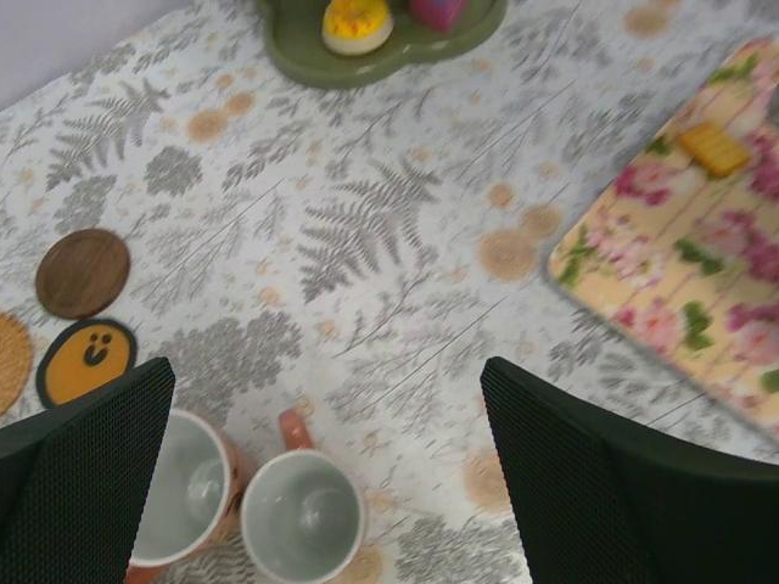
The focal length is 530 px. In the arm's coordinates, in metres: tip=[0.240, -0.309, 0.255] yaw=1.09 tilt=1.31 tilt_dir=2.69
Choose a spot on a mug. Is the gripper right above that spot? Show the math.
Mug: pixel (303, 516)
Spot straight below the gripper: (378, 467)
Gap right in the picture ≈ -0.051 m
Gap up in the picture ≈ -0.032 m
Picture right, in the arm's axes = (cos(yaw), sin(yaw)) = (cos(1.09), sin(1.09)) = (0.462, 0.887)
Picture up, in the arm's axes = (-sin(yaw), cos(yaw)) = (-0.887, 0.462)
Move = gap right × picture right + gap up × picture up = -0.051 × (0.462, 0.887) + (-0.032) × (-0.887, 0.462) = (0.005, -0.060) m
New position = tip + move = (0.240, -0.309) + (0.005, -0.060) = (0.245, -0.369) m
Distance to move = √(0.005² + (-0.060)²) = 0.060 m
Lined up (within 0.02 m)? 0.060 ≥ 0.02, so no
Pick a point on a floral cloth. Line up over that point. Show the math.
Floral cloth: pixel (340, 219)
Spot straight below the gripper: (378, 467)
Gap right in the picture ≈ -0.026 m
Gap up in the picture ≈ 0.204 m
Picture right, in the arm's axes = (cos(yaw), sin(yaw)) = (cos(1.09), sin(1.09)) = (0.462, 0.887)
Picture up, in the arm's axes = (-sin(yaw), cos(yaw)) = (-0.887, 0.462)
Move = gap right × picture right + gap up × picture up = -0.026 × (0.462, 0.887) + 0.204 × (-0.887, 0.462) = (-0.193, 0.071) m
New position = tip + move = (0.240, -0.309) + (-0.193, 0.071) = (0.047, -0.238) m
Distance to move = √((-0.193)² + 0.071²) = 0.206 m
Lined up already (within 0.02 m)? 0.206 ≥ 0.02, so no
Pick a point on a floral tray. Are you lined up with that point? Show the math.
Floral tray: pixel (705, 258)
Spot straight below the gripper: (378, 467)
Gap right in the picture ≈ 0.248 m
Gap up in the picture ≈ 0.142 m
Picture right, in the arm's axes = (cos(yaw), sin(yaw)) = (cos(1.09), sin(1.09)) = (0.462, 0.887)
Picture up, in the arm's axes = (-sin(yaw), cos(yaw)) = (-0.887, 0.462)
Move = gap right × picture right + gap up × picture up = 0.248 × (0.462, 0.887) + 0.142 × (-0.887, 0.462) = (-0.011, 0.286) m
New position = tip + move = (0.240, -0.309) + (-0.011, 0.286) = (0.229, -0.023) m
Distance to move = √((-0.011)² + 0.286²) = 0.286 m
Lined up (within 0.02 m)? 0.286 ≥ 0.02, so no
